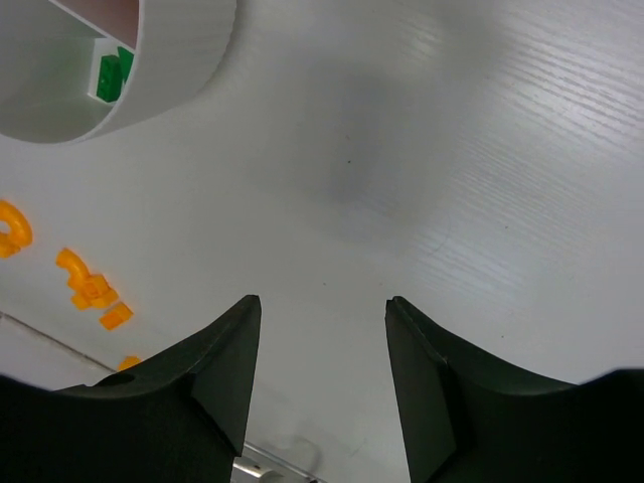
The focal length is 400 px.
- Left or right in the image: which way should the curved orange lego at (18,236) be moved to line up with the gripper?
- Right
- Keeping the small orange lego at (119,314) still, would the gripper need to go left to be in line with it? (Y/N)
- Y
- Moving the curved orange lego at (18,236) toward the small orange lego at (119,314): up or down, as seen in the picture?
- Down
